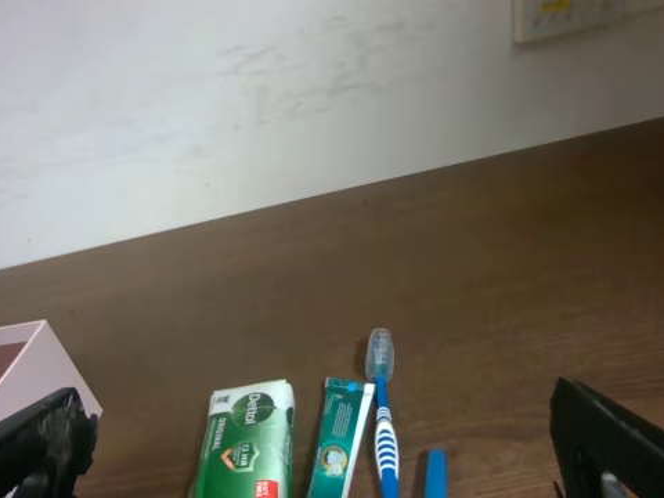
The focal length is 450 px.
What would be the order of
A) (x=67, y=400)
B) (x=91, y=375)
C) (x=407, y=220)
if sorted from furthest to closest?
(x=407, y=220)
(x=91, y=375)
(x=67, y=400)

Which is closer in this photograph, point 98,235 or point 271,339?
point 271,339

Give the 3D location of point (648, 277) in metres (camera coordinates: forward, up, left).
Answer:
(0.372, -0.022, -0.250)

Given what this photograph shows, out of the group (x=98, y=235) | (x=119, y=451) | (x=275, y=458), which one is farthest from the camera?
(x=98, y=235)

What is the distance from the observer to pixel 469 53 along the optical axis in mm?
575

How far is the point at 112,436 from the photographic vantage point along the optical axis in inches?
12.36

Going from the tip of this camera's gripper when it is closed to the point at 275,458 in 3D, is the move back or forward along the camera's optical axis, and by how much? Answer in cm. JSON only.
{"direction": "forward", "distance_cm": 15.1}

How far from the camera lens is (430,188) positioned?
58.3 cm

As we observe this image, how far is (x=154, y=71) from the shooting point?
0.523m

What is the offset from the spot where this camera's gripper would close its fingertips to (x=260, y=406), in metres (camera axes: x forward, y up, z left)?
(0.184, -0.064, 0.038)

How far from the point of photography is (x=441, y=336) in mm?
350

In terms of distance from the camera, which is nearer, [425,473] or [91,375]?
[425,473]

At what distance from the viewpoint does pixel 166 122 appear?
1.812 feet

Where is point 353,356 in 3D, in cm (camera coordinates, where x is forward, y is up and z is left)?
(34.7, -8.2, -1.6)

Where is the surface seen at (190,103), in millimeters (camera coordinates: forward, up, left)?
(546, 182, 177)

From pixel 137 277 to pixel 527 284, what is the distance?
413 millimetres

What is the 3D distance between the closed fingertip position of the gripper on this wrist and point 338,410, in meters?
0.205

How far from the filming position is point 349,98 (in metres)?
0.576

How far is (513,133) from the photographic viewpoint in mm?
634

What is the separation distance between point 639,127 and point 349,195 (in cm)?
40.9

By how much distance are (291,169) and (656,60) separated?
50.6 centimetres

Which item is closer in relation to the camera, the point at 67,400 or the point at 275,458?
the point at 67,400

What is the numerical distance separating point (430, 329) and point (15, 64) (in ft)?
1.784

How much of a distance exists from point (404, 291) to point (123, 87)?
41.1 centimetres

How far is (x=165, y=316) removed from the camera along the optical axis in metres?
0.437

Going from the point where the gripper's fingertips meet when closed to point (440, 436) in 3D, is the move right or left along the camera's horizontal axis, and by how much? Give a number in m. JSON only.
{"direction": "right", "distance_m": 0.072}

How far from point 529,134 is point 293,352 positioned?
477 millimetres
